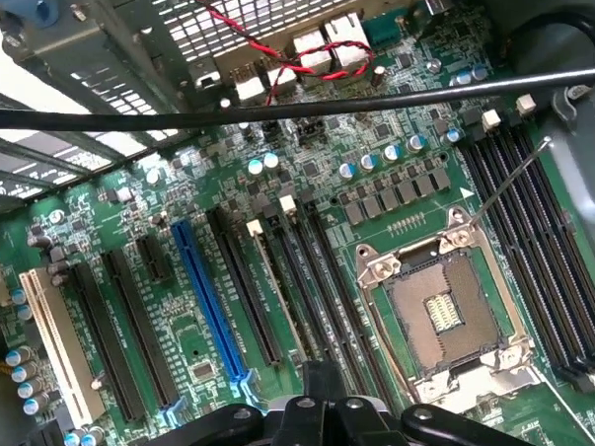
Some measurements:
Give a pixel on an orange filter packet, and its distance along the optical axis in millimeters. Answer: I don't see any orange filter packet in this image.
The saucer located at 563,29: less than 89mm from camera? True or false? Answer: I can't find the saucer in this picture.
